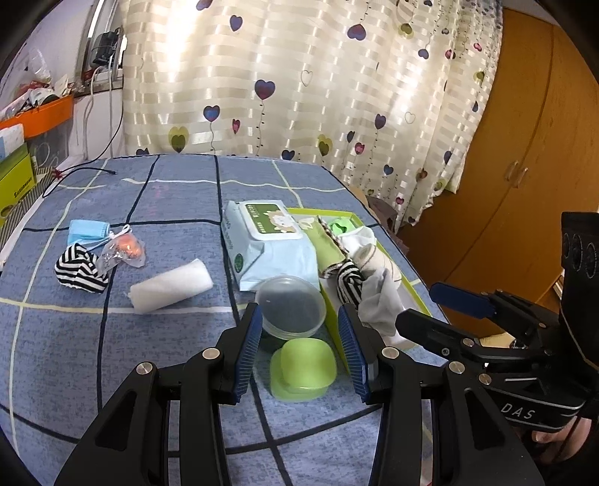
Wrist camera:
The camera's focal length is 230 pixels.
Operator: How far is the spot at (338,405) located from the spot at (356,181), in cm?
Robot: 88.3
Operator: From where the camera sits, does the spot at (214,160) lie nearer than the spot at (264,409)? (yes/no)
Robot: no
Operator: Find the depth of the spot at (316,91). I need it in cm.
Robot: 57.9
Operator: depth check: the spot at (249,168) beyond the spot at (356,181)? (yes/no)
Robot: no
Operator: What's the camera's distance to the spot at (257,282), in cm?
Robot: 25.2
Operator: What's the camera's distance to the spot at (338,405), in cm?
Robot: 19.9
